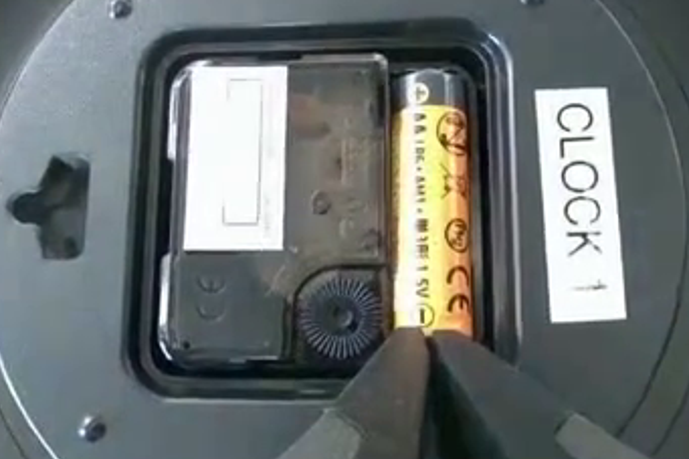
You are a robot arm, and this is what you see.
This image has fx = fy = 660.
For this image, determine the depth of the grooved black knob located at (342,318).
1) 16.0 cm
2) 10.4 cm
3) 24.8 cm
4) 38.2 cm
2)
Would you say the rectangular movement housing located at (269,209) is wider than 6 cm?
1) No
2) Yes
1)
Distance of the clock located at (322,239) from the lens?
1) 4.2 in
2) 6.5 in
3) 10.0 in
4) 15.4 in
1)
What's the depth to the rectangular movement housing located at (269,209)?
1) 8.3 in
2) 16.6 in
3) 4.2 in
3)
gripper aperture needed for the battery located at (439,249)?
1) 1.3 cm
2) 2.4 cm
1)
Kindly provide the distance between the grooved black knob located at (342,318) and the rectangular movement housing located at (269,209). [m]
0.022 m
